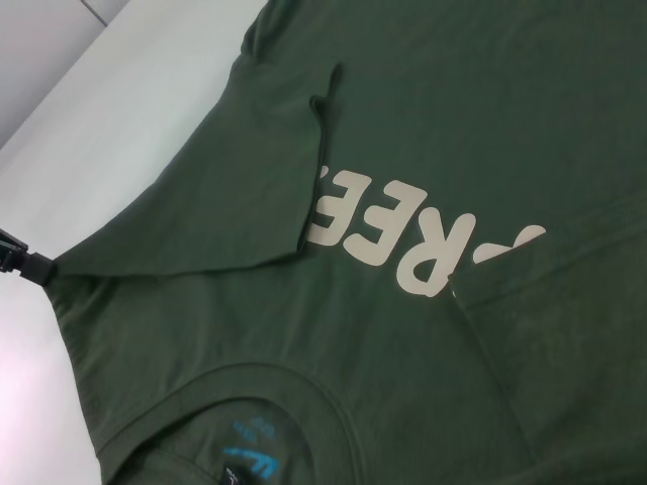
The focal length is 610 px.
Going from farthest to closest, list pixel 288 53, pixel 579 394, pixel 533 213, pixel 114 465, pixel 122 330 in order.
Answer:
pixel 288 53 → pixel 122 330 → pixel 114 465 → pixel 533 213 → pixel 579 394

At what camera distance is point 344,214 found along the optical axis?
14.98 inches

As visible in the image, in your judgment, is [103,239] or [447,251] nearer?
[447,251]

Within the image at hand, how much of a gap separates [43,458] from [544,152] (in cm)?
37.0

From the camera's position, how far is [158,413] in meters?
0.374

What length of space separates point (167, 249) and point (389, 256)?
18.9cm

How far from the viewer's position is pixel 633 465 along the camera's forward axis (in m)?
0.232

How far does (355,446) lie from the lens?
0.970 feet

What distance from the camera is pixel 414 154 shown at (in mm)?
376

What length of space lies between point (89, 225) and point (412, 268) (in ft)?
1.065

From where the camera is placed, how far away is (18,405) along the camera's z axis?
0.455 meters

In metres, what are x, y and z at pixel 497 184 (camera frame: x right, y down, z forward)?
(0.091, -0.033, 0.332)

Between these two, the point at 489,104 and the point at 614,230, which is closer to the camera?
the point at 614,230

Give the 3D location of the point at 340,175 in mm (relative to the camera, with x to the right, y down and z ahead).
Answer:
(7, -46, 400)

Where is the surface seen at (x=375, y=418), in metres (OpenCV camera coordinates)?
(0.022, 0.084, 0.298)

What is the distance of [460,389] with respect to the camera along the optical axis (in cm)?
28.3

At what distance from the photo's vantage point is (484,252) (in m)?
0.313

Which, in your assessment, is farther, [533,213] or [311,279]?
[311,279]

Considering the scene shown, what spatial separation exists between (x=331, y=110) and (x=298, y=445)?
0.781 feet

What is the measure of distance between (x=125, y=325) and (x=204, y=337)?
0.082 metres

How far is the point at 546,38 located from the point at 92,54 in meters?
0.555

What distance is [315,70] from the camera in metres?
0.478

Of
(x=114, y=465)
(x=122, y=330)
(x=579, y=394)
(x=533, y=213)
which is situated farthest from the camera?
(x=122, y=330)
